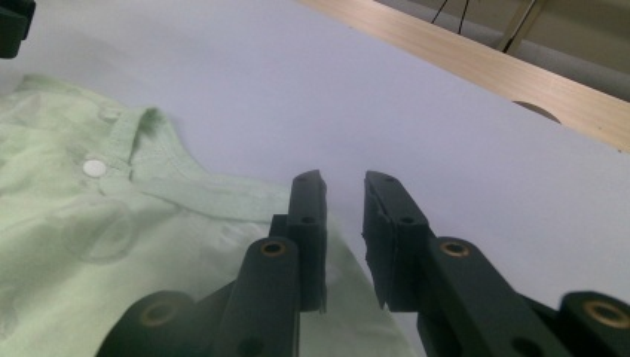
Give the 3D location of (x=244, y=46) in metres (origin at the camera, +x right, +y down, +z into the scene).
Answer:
(-0.051, -0.096, 0.235)

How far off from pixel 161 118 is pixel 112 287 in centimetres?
10.8

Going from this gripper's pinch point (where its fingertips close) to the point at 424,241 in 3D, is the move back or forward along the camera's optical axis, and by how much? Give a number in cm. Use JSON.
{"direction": "back", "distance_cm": 3.9}

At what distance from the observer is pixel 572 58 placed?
3.590 feet

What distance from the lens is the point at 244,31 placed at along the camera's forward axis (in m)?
0.25

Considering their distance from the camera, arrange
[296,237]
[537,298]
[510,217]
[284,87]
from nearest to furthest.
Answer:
[296,237] → [537,298] → [510,217] → [284,87]

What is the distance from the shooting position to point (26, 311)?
9.3cm

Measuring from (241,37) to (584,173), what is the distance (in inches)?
9.45

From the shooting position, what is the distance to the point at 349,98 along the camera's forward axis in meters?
0.21

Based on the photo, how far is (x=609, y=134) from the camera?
235mm

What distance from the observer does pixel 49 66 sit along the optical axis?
0.678ft

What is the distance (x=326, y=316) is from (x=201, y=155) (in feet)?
0.36

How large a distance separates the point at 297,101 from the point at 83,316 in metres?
0.15

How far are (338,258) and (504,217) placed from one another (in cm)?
9.2

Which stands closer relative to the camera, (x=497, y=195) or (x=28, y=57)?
(x=497, y=195)

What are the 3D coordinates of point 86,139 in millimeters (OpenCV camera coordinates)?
(-118, -20, 166)

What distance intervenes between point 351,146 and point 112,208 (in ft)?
0.39

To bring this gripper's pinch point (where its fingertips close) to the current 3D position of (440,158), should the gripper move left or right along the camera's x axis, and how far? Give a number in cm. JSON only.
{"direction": "right", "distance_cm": 6.2}

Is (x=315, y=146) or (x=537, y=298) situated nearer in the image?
(x=537, y=298)

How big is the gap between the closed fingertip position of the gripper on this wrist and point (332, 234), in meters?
0.03

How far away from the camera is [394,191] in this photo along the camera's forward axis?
0.09 metres

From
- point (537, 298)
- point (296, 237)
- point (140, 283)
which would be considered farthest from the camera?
point (537, 298)

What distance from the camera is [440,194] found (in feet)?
0.54

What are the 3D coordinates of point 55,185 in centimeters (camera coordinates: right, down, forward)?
(-11.1, 0.3, 13.7)

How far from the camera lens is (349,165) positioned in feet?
0.57

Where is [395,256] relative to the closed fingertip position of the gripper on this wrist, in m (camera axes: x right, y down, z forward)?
(0.010, 0.012, -0.037)

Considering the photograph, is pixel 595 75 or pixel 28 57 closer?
pixel 28 57
